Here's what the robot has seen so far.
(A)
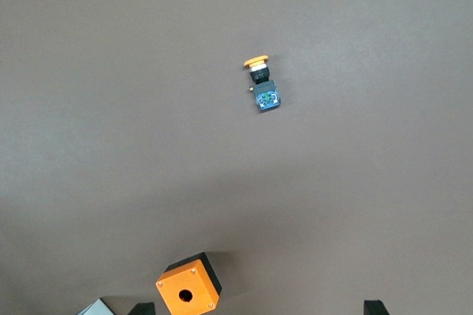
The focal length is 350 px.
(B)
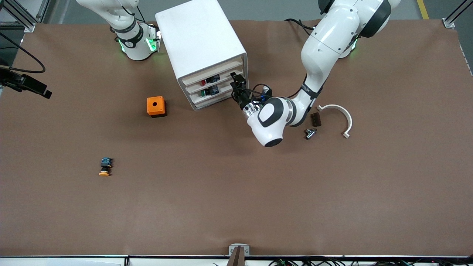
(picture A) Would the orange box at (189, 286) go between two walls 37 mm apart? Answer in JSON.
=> {"value": false}
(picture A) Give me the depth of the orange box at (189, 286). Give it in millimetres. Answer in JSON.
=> {"value_mm": 550}
